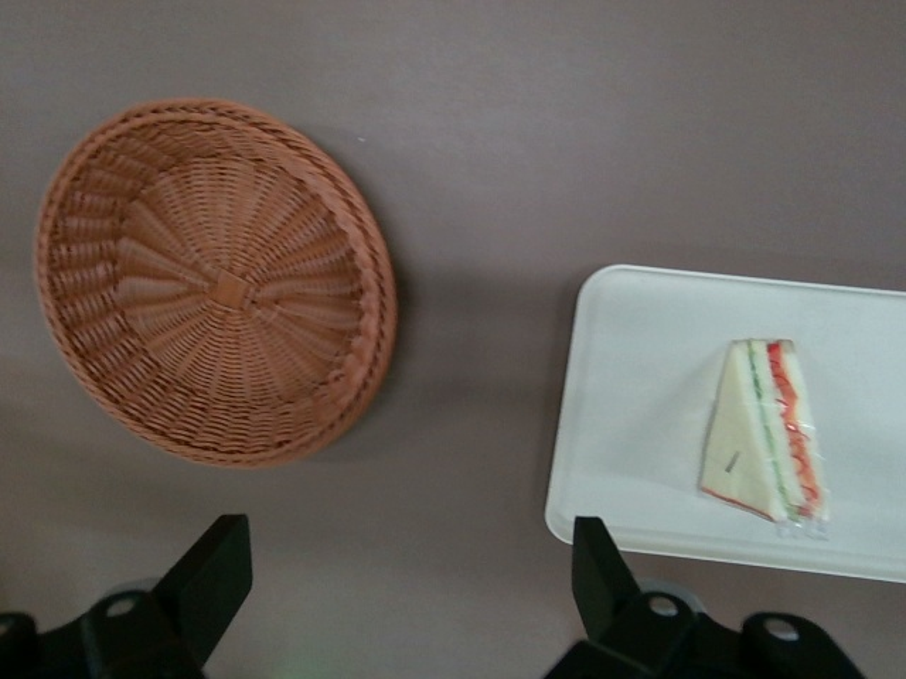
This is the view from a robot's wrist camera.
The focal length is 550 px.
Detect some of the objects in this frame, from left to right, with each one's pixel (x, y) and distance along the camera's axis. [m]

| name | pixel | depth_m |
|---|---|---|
| brown wicker basket | [207, 272] | 0.468 |
| white tray | [649, 344] | 0.465 |

